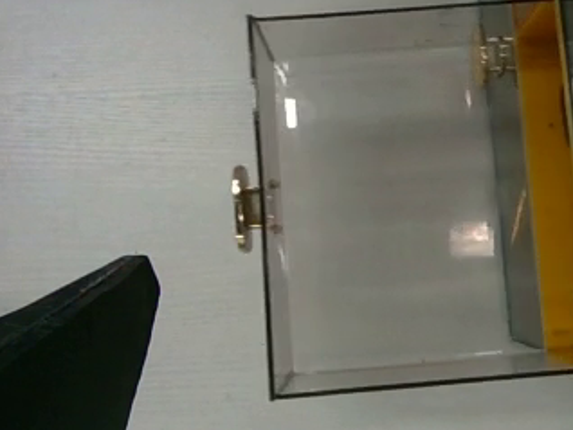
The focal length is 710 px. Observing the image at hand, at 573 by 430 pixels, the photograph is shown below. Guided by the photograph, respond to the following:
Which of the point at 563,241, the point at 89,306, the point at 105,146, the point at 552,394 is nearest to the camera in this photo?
the point at 89,306

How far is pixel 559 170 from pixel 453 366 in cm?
13.2

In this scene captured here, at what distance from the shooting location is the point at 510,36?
0.35 metres

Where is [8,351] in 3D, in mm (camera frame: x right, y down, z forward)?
(-36, 18, 98)

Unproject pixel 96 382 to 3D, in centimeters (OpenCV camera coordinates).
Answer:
(-3.2, 2.8, 12.5)

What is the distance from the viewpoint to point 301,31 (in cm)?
31.4

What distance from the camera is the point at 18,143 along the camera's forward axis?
0.45 meters

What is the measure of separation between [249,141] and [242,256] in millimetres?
70

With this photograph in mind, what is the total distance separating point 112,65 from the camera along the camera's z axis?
44.7 centimetres

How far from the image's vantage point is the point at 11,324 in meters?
0.11

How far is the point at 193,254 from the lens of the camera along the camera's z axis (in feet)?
1.43

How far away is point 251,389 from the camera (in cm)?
42.7

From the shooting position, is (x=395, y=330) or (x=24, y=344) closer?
(x=24, y=344)

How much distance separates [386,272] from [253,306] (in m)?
0.08

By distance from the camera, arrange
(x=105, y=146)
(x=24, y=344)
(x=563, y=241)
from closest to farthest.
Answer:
(x=24, y=344) → (x=563, y=241) → (x=105, y=146)

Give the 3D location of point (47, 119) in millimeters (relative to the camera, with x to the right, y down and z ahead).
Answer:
(-145, -59, 448)

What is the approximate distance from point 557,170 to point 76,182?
11.03 inches

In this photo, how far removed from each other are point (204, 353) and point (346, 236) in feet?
0.36

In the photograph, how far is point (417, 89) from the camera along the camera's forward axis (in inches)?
16.99

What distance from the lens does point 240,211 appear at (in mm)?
307

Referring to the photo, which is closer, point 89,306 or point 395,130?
point 89,306

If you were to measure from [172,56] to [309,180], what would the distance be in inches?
4.54

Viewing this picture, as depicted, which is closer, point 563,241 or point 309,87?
point 563,241
